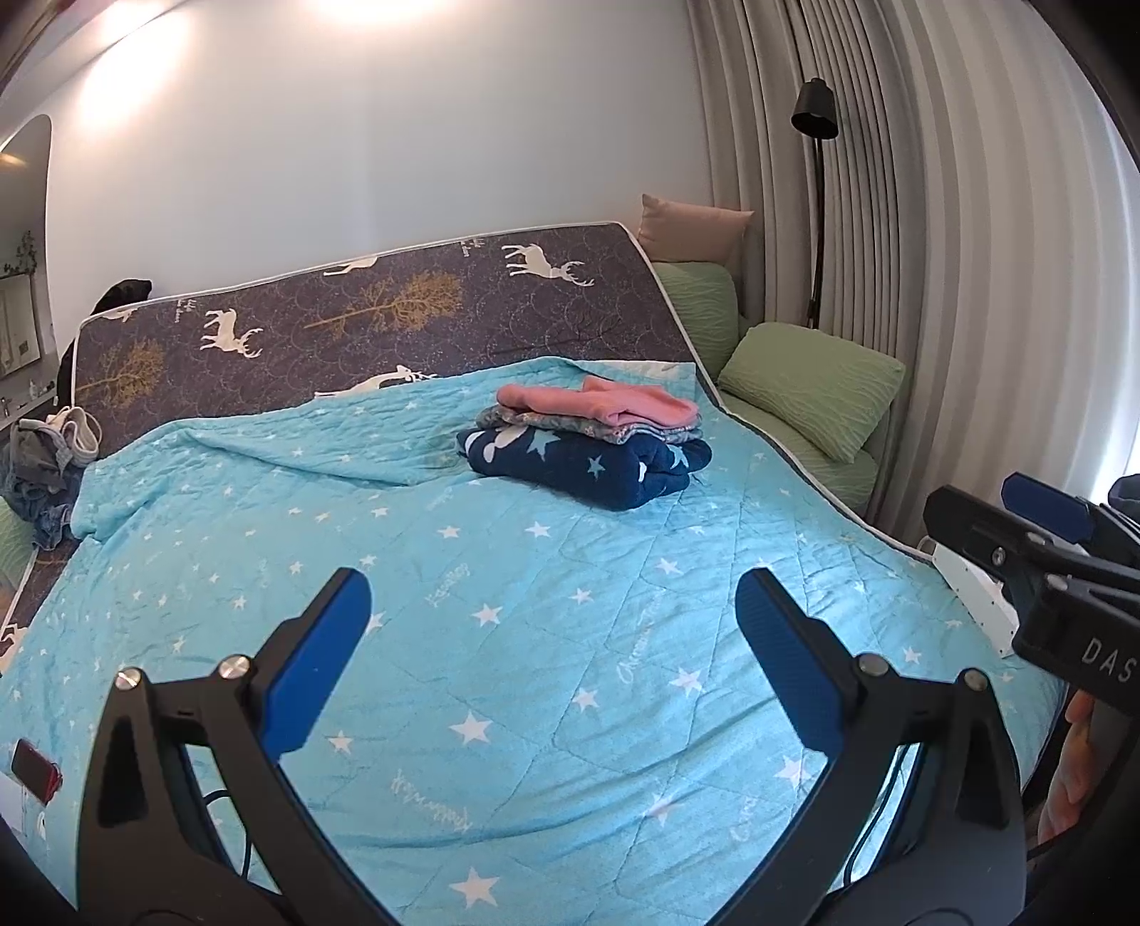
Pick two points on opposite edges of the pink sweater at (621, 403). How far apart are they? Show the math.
Real size ≈ 29.4 cm
Endpoints: (507, 385), (696, 416)
Apparent size = √((696 − 507)² + (416 − 385)²) = 192 px
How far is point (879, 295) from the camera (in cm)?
85.8
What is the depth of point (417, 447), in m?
0.838
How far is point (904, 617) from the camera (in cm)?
36.5
